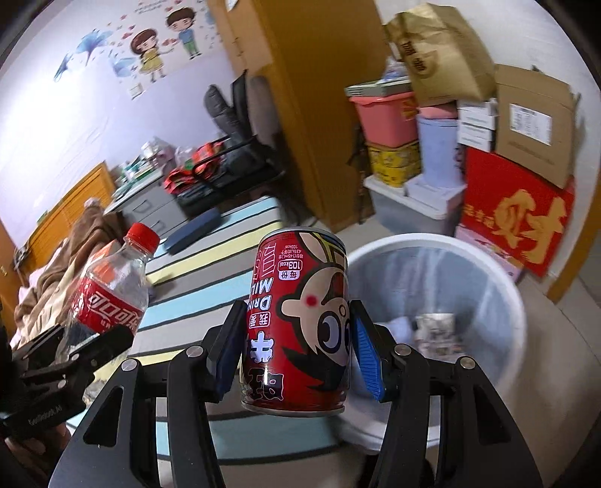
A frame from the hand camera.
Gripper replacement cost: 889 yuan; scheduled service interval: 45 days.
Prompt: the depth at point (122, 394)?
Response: 1.9 in.

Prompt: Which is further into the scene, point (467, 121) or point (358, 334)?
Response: Point (467, 121).

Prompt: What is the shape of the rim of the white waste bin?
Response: The rim of the white waste bin is round.

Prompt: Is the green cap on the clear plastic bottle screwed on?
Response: The cap on the clear plastic bottle is red rather than green.

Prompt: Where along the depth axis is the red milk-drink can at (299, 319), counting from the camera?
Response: 3.3 in.

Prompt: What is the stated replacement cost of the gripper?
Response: 889 yuan

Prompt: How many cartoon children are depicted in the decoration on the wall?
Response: There are two cartoon children in the wall decoration.

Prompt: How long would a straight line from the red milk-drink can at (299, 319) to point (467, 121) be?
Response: 28.2 in.

